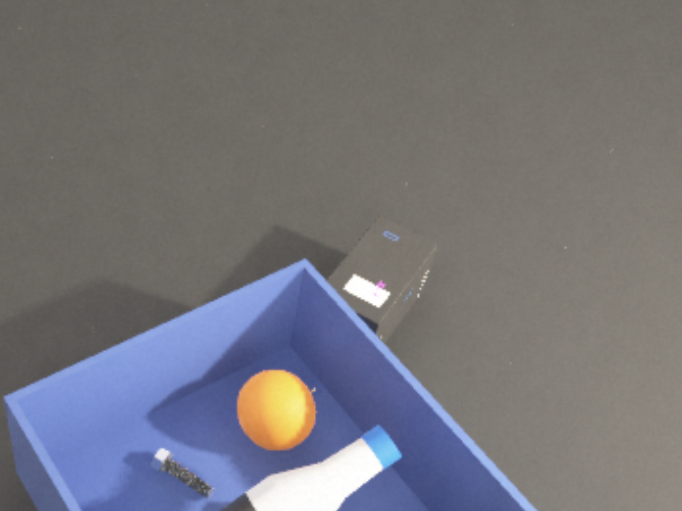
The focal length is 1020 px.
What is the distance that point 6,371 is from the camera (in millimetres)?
937

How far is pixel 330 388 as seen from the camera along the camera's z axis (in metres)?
0.973

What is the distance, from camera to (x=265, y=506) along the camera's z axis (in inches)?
30.45

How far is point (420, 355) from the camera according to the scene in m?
1.029

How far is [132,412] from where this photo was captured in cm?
90.7

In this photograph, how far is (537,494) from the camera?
3.098 feet

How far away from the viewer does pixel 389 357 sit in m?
0.869

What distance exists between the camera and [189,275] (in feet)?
3.454

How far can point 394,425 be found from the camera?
90.1 cm
